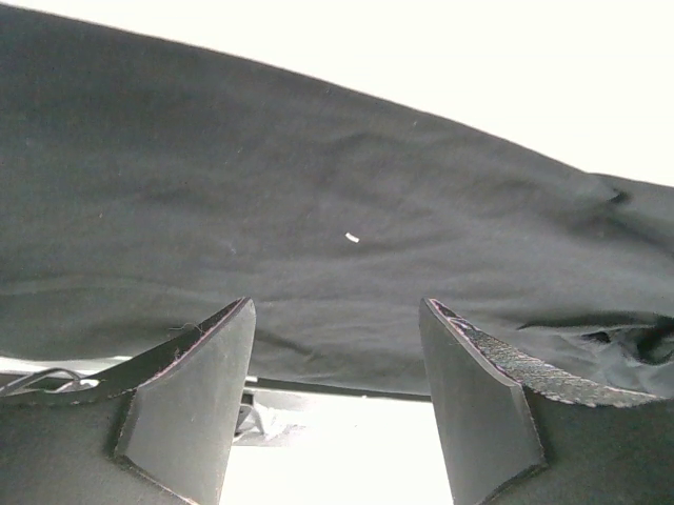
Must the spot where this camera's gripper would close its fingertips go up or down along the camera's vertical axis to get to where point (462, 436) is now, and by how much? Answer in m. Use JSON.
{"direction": "down", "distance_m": 0.025}

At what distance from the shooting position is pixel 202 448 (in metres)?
0.095

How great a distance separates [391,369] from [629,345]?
193mm

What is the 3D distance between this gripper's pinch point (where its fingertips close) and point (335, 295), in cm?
9.7

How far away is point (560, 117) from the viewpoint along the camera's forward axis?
17.7 cm

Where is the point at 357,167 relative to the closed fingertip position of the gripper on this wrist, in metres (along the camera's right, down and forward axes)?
(0.010, -0.058, 0.035)

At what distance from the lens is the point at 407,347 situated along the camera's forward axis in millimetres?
310

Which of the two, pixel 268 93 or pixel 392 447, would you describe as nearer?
pixel 268 93

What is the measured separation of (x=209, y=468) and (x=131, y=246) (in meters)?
0.128

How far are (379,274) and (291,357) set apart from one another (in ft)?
0.318

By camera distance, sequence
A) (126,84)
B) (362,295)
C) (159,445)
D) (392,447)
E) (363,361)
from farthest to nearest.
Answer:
(392,447)
(363,361)
(362,295)
(126,84)
(159,445)

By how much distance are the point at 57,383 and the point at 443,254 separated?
276 millimetres

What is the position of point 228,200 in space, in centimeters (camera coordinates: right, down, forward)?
(-5.0, -2.6, 18.4)

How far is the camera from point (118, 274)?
0.205 metres

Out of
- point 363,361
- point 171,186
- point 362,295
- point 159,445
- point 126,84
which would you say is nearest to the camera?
point 159,445

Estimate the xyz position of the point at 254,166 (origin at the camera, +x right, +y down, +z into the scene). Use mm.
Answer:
(-36, -39, 177)

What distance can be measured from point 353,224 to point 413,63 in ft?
0.257

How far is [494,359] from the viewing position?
8.8 cm

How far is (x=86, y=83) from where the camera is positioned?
0.137 metres

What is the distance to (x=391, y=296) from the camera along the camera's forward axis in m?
0.256

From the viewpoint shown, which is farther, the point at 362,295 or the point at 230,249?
the point at 362,295

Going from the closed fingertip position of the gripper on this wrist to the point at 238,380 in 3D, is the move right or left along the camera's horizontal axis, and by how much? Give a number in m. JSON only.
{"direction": "left", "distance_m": 0.029}

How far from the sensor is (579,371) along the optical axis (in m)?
0.383

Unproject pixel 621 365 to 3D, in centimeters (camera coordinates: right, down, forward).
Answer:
(26.0, 9.8, 37.6)

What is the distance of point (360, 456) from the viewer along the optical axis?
51.3cm

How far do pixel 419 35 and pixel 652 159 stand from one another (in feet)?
0.463

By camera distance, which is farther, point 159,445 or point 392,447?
point 392,447
